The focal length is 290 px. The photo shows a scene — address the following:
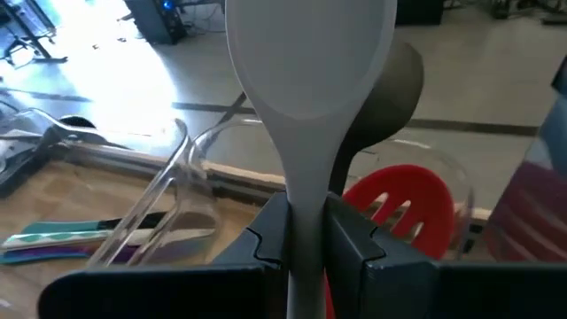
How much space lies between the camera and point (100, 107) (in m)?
2.384

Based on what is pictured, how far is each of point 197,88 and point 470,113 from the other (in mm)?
1843

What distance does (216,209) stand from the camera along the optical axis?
291 mm

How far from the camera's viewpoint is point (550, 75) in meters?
1.525

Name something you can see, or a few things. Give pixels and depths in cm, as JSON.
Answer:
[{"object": "darker grey spoon", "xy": [395, 93], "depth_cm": 17.0}, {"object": "light grey spoon", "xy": [309, 72], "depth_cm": 9.2}, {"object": "red slotted spatula", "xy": [427, 197], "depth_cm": 15.1}]

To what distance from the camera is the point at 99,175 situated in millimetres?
378

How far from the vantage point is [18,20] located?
10.585 ft

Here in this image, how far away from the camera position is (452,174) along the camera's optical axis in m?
0.152

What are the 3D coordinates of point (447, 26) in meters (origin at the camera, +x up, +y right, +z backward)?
(0.974, 1.227, -2.118)

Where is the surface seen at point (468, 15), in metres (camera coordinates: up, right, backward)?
(1.067, 1.397, -2.143)

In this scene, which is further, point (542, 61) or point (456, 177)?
point (542, 61)

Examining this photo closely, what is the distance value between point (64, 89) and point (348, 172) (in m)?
3.565

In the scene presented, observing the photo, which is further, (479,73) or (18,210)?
(479,73)

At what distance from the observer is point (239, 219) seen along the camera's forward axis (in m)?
0.277

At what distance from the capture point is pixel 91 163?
1.301ft

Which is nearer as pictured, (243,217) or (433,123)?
(243,217)

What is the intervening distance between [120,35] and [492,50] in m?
3.768
